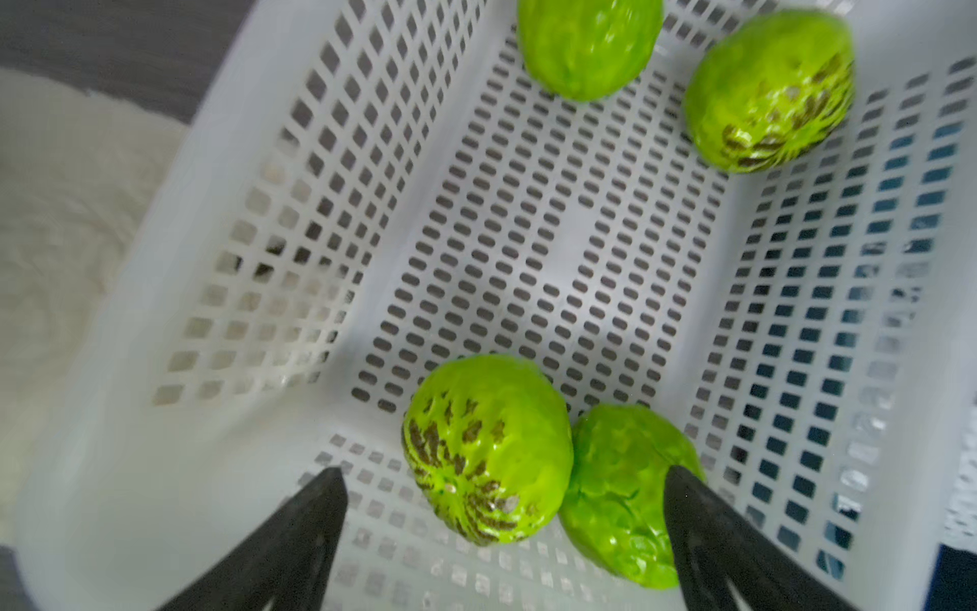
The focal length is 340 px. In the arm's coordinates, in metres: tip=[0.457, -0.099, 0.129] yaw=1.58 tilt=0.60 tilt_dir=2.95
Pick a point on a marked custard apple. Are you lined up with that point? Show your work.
Marked custard apple: at (486, 423)
Spot straight below the gripper: (485, 451)
Error right in the picture ≈ 0.001 m
Error up in the picture ≈ 0.009 m
Picture right, in the arm's axes = (cos(yaw), sin(yaw)) = (cos(1.58), sin(1.58)) = (-0.009, 1.000)
Picture up, in the arm's axes = (-sin(yaw), cos(yaw)) = (-1.000, -0.009)
Move = error right · picture right + error up · picture up = 0.001 · (-0.009, 1.000) + 0.009 · (-1.000, -0.009) = (-0.009, 0.001) m
New position = tip + move = (0.457, -0.099) + (-0.009, 0.001) = (0.448, -0.098) m
Distance to move = √((-0.009)² + 0.001²) = 0.009 m
Lined up (within 0.02 m)? 0.009 < 0.02, so yes
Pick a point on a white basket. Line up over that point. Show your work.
White basket: at (398, 215)
Spot straight below the gripper: (485, 451)
Error right in the picture ≈ -0.042 m
Error up in the picture ≈ 0.104 m
Picture right, in the arm's axes = (cos(yaw), sin(yaw)) = (cos(1.58), sin(1.58)) = (-0.009, 1.000)
Picture up, in the arm's axes = (-sin(yaw), cos(yaw)) = (-1.000, -0.009)
Move = error right · picture right + error up · picture up = -0.042 · (-0.009, 1.000) + 0.104 · (-1.000, -0.009) = (-0.104, -0.043) m
New position = tip + move = (0.457, -0.099) + (-0.104, -0.043) = (0.353, -0.142) m
Distance to move = √((-0.104)² + (-0.043)²) = 0.113 m
Lined up before moving (within 0.02 m)? 0.113 ≥ 0.02, so no
